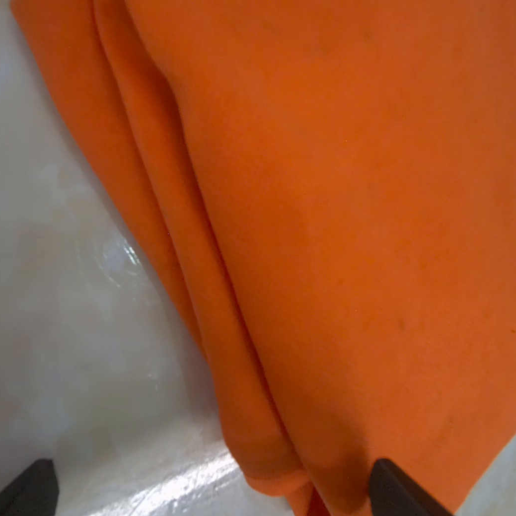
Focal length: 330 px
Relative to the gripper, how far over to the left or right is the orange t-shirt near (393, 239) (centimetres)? 5.9 centimetres to the right.
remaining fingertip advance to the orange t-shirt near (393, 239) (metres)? 0.045 metres.
